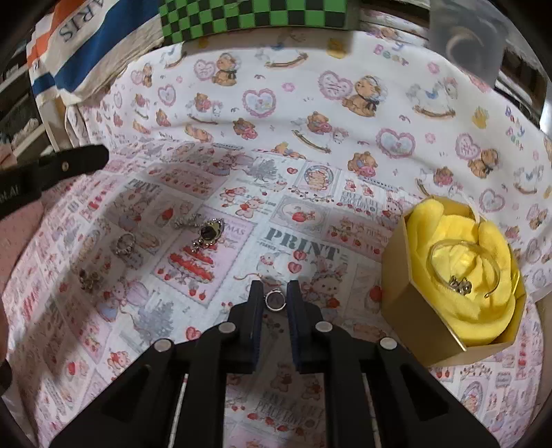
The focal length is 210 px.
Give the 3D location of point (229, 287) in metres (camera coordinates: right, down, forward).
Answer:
(-0.029, 0.036, 0.131)

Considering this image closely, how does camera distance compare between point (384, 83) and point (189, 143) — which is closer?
point (384, 83)

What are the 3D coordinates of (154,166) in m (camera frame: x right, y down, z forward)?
(-0.147, -0.081, 0.219)

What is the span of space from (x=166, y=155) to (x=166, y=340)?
0.791ft

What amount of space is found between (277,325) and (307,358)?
51mm

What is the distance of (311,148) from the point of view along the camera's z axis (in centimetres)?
20.3

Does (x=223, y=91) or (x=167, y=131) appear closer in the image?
(x=223, y=91)

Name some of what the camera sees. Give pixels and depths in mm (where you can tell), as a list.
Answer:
- charm (461, 284)
- oval black-stone pendant (209, 231): 158 mm
- small silver ring (275, 300)
- yellow cushion (459, 262)
- gold hexagonal box (407, 277): 89 mm
- dark brooch (90, 279)

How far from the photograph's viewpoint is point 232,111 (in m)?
0.20

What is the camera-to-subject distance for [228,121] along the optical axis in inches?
8.25

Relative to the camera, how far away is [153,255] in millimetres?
144

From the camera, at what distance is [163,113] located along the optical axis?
0.742ft

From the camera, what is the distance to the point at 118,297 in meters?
0.12

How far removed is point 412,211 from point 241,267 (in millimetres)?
122

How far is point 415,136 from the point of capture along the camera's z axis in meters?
0.14

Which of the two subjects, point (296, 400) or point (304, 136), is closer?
point (296, 400)

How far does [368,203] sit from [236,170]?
0.13 metres

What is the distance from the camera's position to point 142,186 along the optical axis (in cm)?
19.2
